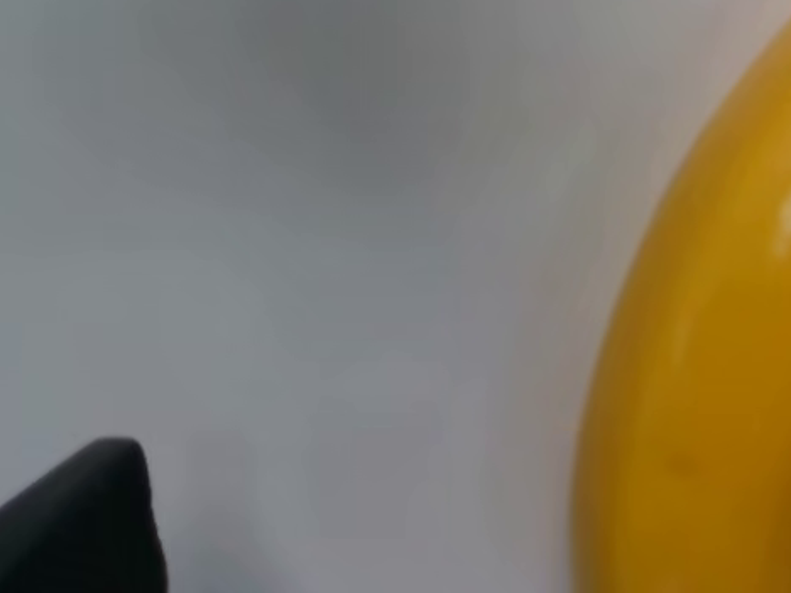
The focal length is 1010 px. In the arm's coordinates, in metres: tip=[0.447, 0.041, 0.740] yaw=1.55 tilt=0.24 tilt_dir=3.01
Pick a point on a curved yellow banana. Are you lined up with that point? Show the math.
Curved yellow banana: pixel (790, 291)
Going straight down, the gripper lands at: (559, 380)
Offset right in the image ≈ 0.025 m
Offset up in the image ≈ 0.021 m
Image right, in the arm's axes = (cos(yaw), sin(yaw)) = (cos(1.55), sin(1.55)) = (0.021, 1.000)
Image up, in the arm's axes = (-sin(yaw), cos(yaw)) = (-1.000, 0.021)
Move = offset right · image right + offset up · image up = 0.025 · (0.021, 1.000) + 0.021 · (-1.000, 0.021) = (-0.020, 0.025) m
Goal = tip + move = (0.447, 0.041) + (-0.020, 0.025) = (0.427, 0.066) m
Distance to move = √((-0.020)² + 0.025²) = 0.032 m
Lined up (within 0.02 m)? 0.032 ≥ 0.02, so no
